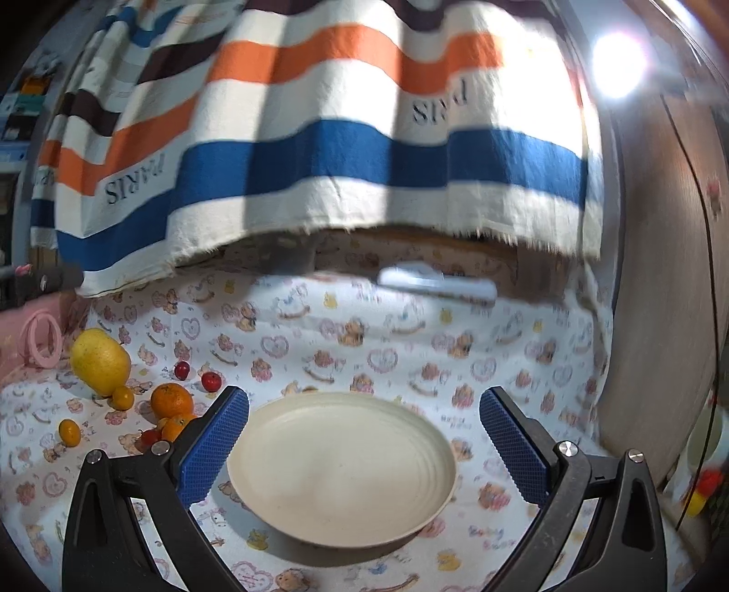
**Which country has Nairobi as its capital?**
Kenya

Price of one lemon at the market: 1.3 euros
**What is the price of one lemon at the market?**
1.3 euros

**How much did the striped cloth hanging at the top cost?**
I can't tell what the striped cloth cost from the photo.

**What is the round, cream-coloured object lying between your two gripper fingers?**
It looks like a plate or shallow dish.

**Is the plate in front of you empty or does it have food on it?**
The plate is empty.

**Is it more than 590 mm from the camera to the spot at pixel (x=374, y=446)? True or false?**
False.

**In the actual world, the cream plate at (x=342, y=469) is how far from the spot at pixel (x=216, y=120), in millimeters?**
Approx. 354 mm.

